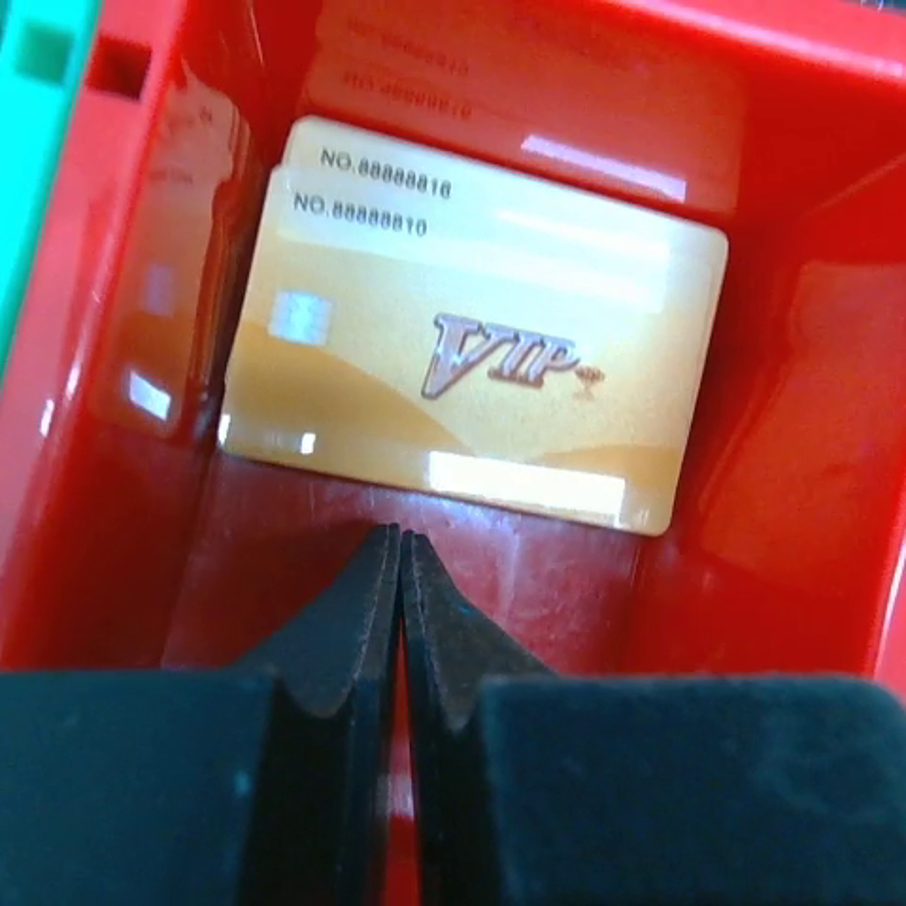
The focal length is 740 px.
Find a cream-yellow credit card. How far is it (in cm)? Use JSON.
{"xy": [433, 348], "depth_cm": 13.5}
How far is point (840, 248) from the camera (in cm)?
11.4
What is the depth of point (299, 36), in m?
0.110
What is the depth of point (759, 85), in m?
0.101
